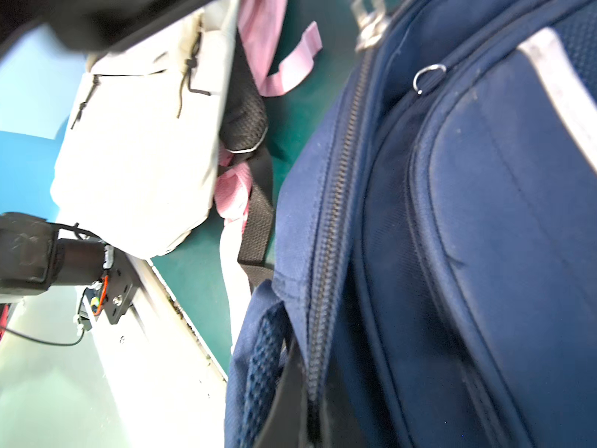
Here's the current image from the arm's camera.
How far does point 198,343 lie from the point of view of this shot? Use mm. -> 278 mm.
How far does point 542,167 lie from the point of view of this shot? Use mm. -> 78 mm.
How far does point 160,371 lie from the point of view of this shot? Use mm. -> 294 mm.
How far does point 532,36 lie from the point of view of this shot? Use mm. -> 82 mm.
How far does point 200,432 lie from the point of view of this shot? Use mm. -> 247 mm.
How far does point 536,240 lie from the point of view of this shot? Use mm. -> 78 mm.
